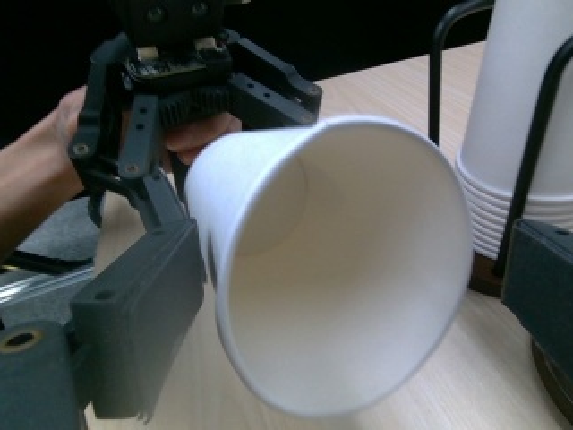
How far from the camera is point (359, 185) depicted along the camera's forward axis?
0.435 ft

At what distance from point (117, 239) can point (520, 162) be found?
0.269 meters

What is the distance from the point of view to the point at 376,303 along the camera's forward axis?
0.127 meters

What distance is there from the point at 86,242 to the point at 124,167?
1710 mm

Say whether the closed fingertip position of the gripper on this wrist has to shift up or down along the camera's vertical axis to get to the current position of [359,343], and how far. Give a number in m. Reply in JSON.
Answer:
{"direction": "down", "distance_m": 0.032}

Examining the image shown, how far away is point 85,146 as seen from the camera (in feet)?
0.535

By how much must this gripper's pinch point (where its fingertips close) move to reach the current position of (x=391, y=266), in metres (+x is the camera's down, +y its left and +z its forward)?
(0.009, -0.017, 0.017)

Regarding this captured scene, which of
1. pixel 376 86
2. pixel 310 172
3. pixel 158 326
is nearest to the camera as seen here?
pixel 158 326

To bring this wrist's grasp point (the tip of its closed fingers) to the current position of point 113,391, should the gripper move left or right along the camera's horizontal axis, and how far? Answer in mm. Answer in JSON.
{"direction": "left", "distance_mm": 44}

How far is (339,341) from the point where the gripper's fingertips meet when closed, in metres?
0.033

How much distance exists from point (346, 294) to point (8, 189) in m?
0.259

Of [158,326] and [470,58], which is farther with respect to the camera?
[470,58]

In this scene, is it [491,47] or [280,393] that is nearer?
[280,393]

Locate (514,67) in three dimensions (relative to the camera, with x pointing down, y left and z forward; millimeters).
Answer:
(-62, -96, 156)

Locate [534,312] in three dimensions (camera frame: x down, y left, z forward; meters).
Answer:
(0.022, -0.056, 0.082)

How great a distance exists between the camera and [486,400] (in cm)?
15.8

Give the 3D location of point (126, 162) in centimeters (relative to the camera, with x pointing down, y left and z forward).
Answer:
(-2.1, 6.3, 15.8)

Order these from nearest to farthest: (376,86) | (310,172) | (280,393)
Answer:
1. (280,393)
2. (310,172)
3. (376,86)

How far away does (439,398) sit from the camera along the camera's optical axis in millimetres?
163

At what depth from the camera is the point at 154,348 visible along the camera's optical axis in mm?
66

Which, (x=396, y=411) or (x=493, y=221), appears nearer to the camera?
(x=396, y=411)

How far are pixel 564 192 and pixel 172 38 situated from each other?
0.197m

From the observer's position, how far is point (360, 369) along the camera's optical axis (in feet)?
0.367

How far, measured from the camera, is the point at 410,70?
49.4 centimetres

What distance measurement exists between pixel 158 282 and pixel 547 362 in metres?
0.166

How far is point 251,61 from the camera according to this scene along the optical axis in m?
0.206

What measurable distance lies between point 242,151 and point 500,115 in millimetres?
125
